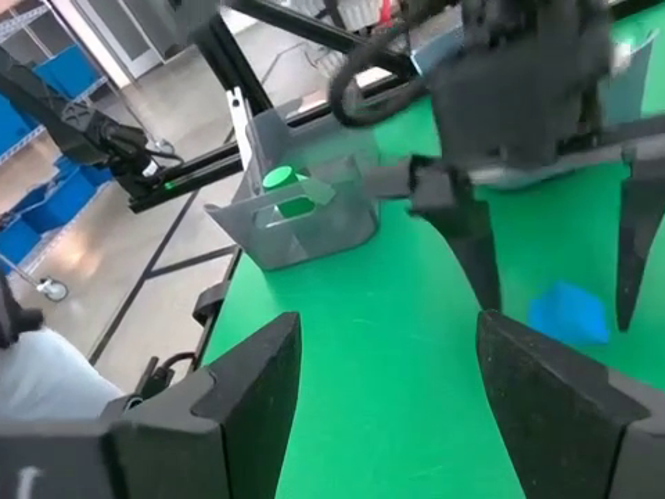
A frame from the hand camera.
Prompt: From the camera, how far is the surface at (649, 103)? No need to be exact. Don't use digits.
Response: three hundred forty-six millimetres

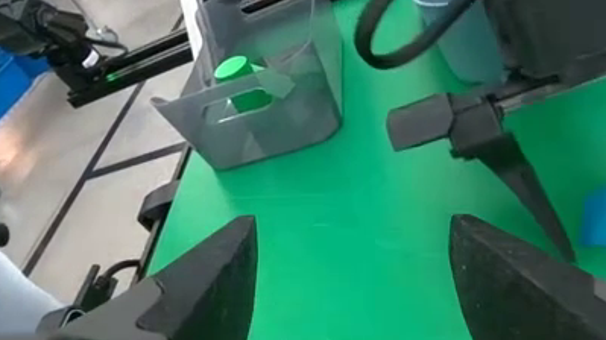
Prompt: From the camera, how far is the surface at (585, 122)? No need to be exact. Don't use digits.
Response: two hundred eighty-nine millimetres

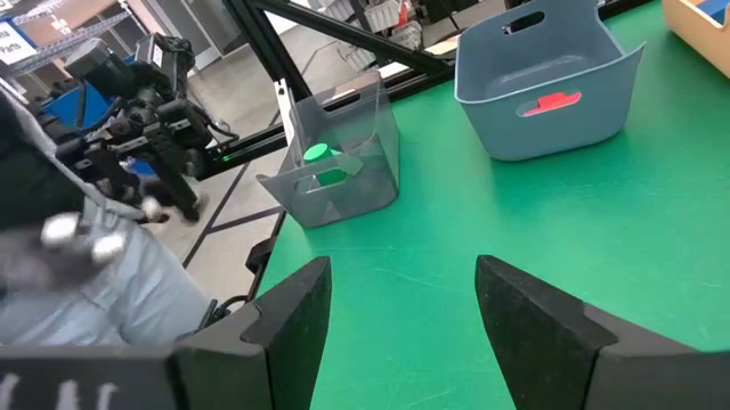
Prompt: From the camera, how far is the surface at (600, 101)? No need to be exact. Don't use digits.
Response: two hundred ninety-five millimetres

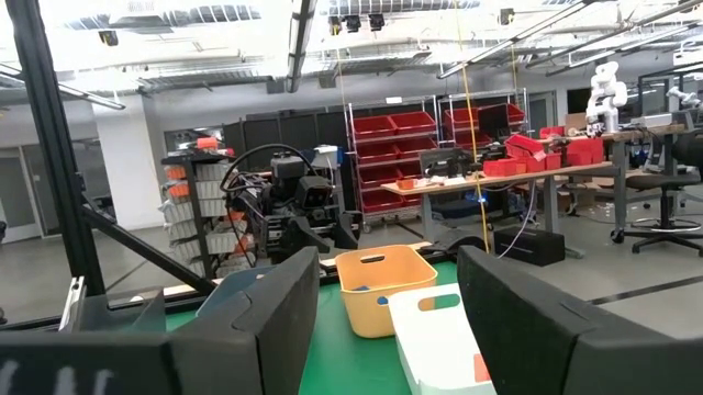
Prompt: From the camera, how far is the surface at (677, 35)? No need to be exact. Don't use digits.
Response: five thousand one hundred twenty-six millimetres

